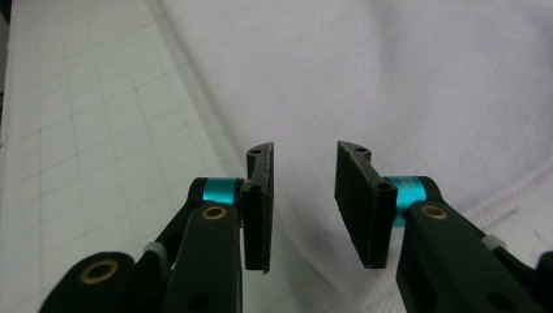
* **distance the point at (485,42) to the towel at (404,78):** 6.2 cm.
* **the point at (485,42) observed depth:** 18.2 cm.
* **the point at (76,115) depth from viewpoint:** 19.9 cm.
* **the point at (316,25) z distance from camera:** 21.5 cm.
* **d(the point at (179,120), the point at (316,25)):** 12.5 cm.
* **the towel at (404,78) observed depth:** 17.4 cm.
* **the point at (531,123) camera distance:** 14.6 cm.
* **nearest pick (the point at (399,277), the point at (179,120)):** The point at (399,277).
